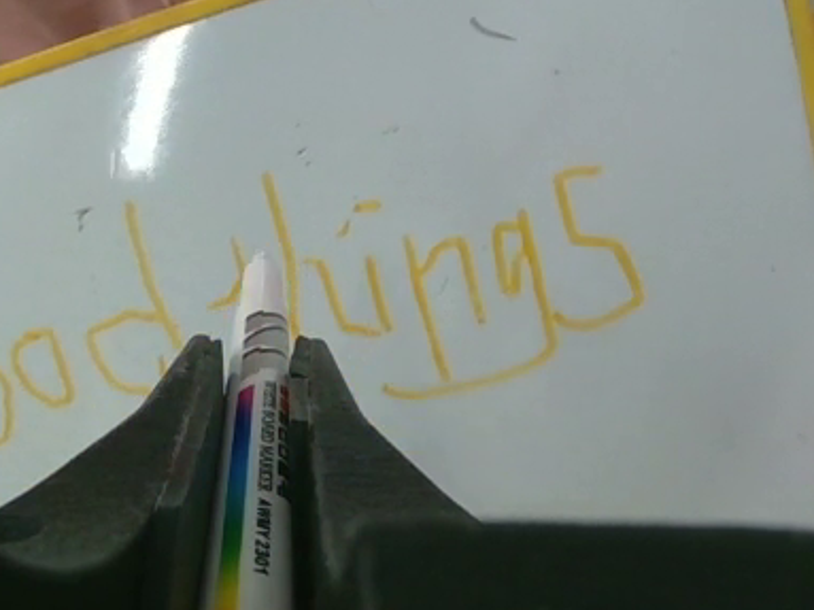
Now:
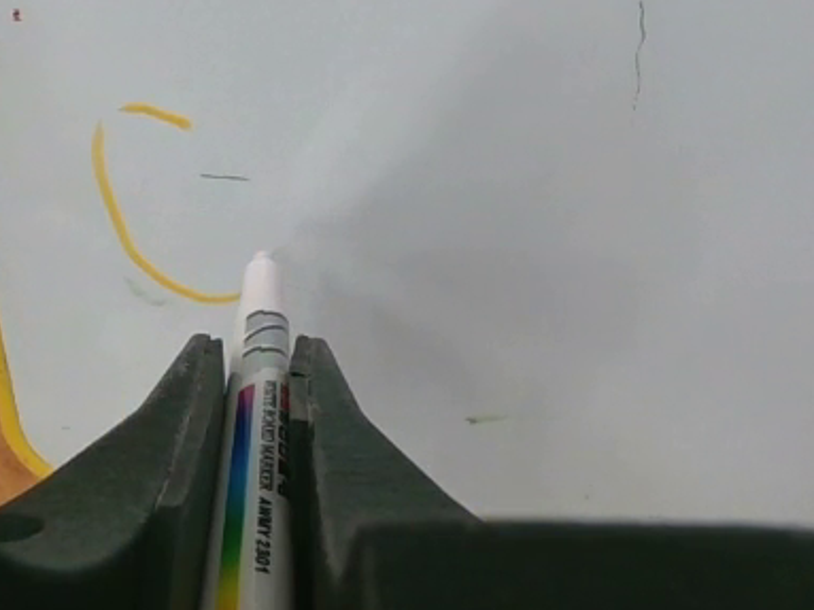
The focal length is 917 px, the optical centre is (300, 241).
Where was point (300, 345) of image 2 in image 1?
on the gripper
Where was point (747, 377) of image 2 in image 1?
out of view
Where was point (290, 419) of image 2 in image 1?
on the gripper
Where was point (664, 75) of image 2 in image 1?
hidden
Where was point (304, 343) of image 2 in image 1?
on the gripper
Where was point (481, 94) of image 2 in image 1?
hidden
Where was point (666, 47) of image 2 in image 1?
hidden
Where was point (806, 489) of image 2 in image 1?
out of view
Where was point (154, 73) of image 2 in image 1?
out of view
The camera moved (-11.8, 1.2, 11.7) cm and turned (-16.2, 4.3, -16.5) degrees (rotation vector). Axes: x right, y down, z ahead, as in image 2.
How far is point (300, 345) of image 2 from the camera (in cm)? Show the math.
In image 1: it moves with the camera, so can't triangulate
Depth by eye ~ 14.5 cm
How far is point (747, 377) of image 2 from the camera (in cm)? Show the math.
In image 1: out of view, so can't triangulate
Depth by eye ~ 20.9 cm
